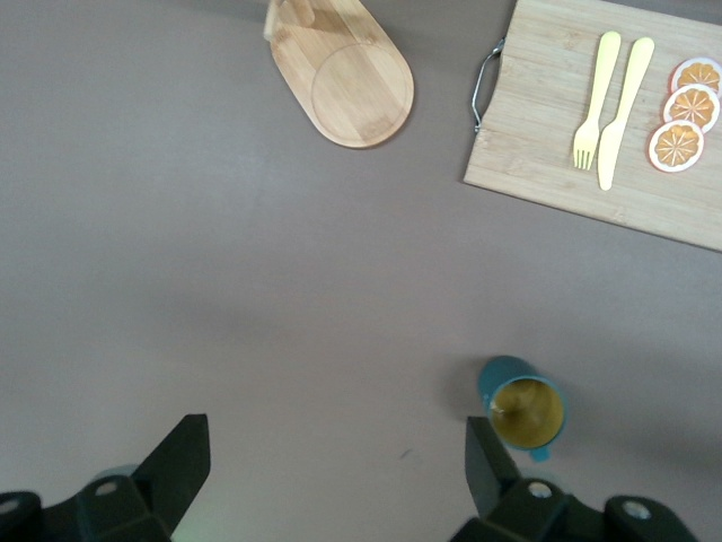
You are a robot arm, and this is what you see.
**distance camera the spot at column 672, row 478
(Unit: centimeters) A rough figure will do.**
About 54 centimeters.

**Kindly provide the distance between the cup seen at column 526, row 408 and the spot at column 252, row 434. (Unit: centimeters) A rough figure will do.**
Close to 36 centimeters.

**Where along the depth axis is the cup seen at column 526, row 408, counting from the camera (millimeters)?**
It's 525 millimeters away.

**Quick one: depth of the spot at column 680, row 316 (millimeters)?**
It's about 527 millimeters away.

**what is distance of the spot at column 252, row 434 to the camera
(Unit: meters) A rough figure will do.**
The spot at column 252, row 434 sits about 0.60 meters away.

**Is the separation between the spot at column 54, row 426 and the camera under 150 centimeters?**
Yes

